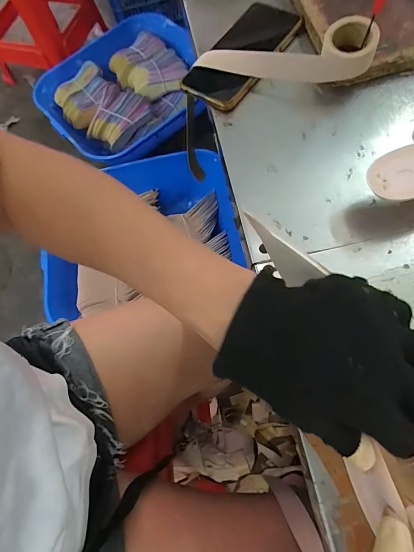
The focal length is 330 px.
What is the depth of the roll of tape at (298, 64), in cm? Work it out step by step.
Edge pixels: (198, 67), (375, 23)
Real size ~ 20.1 cm
Size in the image = sqrt((375 - 198)**2 + (67 - 23)**2) = 182 px
Distance = focal length * real size / size in the image = 330 * 20.1 / 182 = 36.4 cm
